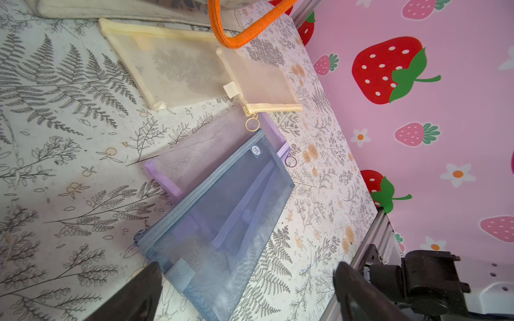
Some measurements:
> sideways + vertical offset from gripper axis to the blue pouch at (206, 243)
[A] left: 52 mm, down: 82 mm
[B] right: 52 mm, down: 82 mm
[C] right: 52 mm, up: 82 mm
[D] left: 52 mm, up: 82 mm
[A]
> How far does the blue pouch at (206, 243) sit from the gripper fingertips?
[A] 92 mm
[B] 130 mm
[B]
